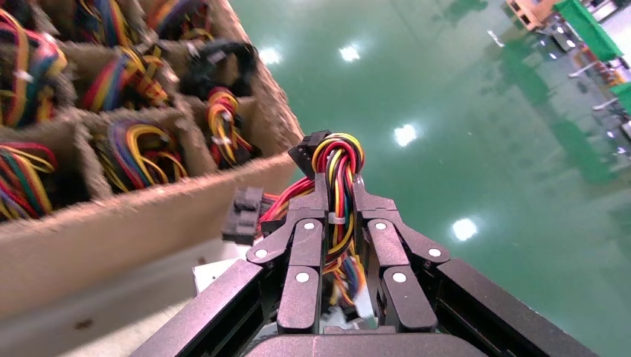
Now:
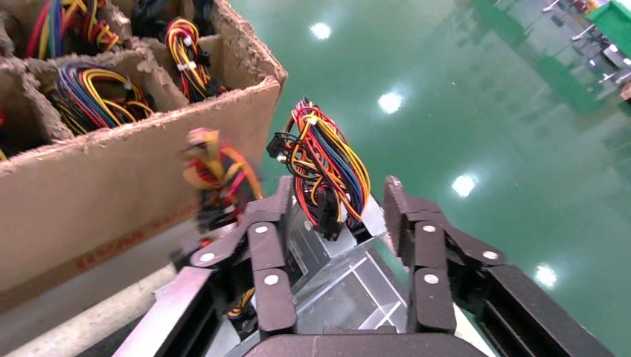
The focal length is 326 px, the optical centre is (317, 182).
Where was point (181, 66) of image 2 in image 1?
[216, 140]
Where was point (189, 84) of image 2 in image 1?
[220, 154]
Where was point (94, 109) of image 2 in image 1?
[133, 168]
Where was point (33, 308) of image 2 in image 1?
[35, 316]
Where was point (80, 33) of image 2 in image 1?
[134, 86]
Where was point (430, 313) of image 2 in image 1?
on the gripper
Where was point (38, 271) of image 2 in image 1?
[51, 297]
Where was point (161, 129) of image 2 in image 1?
[188, 197]
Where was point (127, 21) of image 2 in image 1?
[176, 78]
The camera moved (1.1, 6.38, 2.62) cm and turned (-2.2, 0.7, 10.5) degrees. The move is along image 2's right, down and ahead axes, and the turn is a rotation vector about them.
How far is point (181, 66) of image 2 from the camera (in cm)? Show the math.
Match in image 1: (216, 140)
Lens distortion: small
With the camera's turn undone = (216, 140) rotated by (2.2, -0.7, -10.5) degrees = (204, 147)
Parallax in y = 147 - 66 = 81 px
Pixels from centre = 147 - 182 = -35 px
Depth = (focal length * move down - pixels from centre * move ahead) / parallax = (326 * 6.38 - (-35) * 2.62) / 81 = (2079.88 - (-91.7)) / 81 = 2171.58 / 81 = 26.8 cm
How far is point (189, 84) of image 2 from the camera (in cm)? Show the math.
Match in image 1: (220, 154)
Lens distortion: small
With the camera's turn undone = (220, 154) rotated by (2.2, -0.7, -10.5) degrees = (211, 160)
Parallax in y = 160 - 84 = 76 px
Pixels from centre = 160 - 182 = -22 px
Depth = (focal length * move down - pixels from centre * move ahead) / parallax = (326 * 6.38 - (-22) * 2.62) / 76 = (2079.88 - (-57.64)) / 76 = 2137.52 / 76 = 28.1 cm
